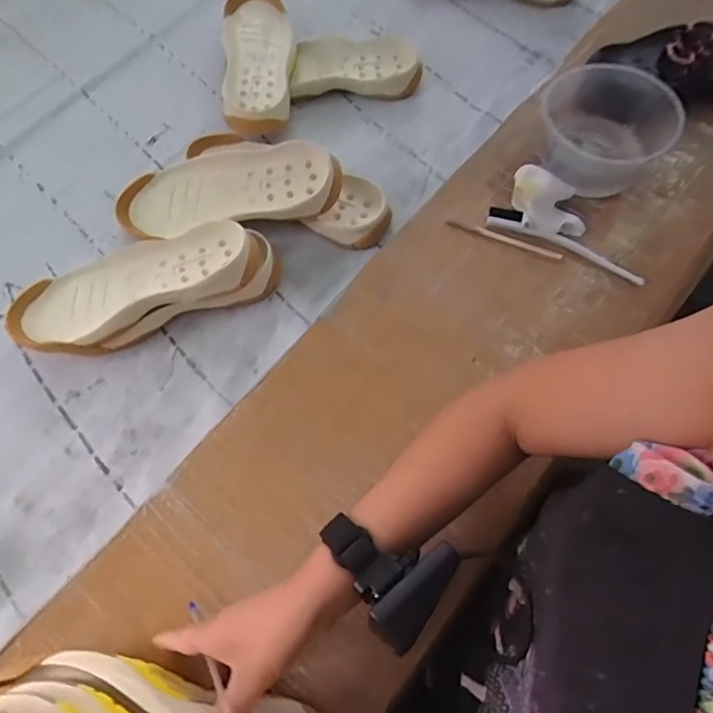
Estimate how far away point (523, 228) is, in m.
0.548
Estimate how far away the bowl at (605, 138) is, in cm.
56.7
